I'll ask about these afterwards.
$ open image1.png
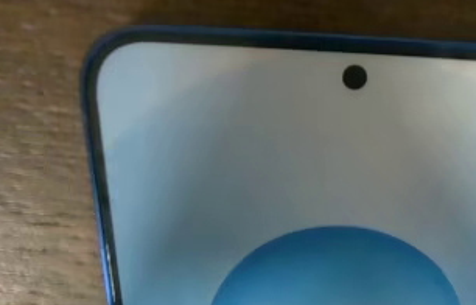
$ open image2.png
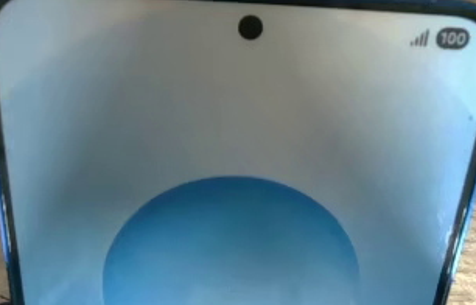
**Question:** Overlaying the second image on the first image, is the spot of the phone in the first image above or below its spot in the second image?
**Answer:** Below.

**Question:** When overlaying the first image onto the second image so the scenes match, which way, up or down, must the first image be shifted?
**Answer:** Up.

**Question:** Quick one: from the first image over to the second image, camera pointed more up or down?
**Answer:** Down.

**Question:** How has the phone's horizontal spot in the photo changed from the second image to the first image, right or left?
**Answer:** Right.

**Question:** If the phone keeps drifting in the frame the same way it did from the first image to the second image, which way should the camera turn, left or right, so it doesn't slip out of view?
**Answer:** Left.

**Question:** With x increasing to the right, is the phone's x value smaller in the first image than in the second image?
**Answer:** No.

